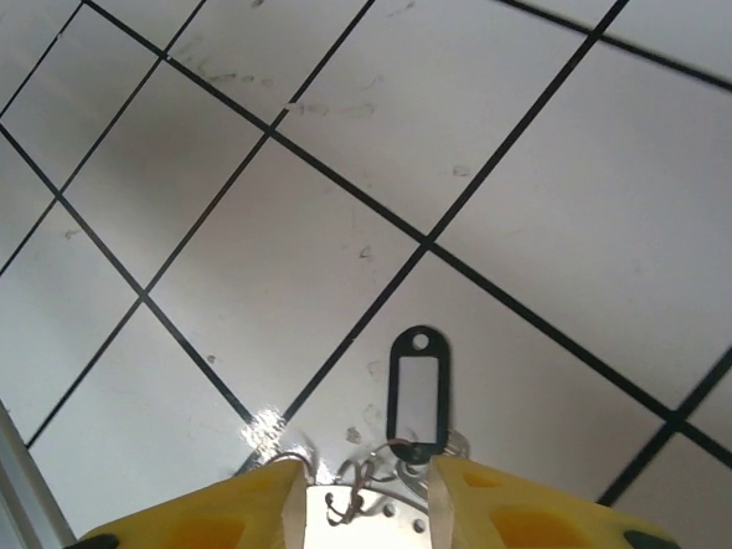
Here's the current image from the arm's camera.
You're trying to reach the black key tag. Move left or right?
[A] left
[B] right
B

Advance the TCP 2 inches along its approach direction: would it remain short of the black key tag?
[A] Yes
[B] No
A

